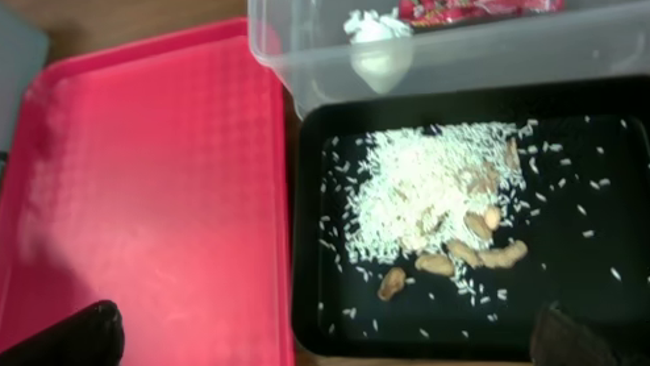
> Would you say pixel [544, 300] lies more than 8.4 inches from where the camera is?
Yes
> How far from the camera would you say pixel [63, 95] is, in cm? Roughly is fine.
Roughly 46 centimetres
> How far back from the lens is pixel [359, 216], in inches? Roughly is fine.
Roughly 13 inches
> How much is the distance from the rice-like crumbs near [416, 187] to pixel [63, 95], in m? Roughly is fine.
Roughly 0.39 metres
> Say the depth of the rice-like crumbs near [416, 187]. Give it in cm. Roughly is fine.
Roughly 33 centimetres
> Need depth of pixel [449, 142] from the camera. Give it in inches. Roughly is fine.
Roughly 13 inches
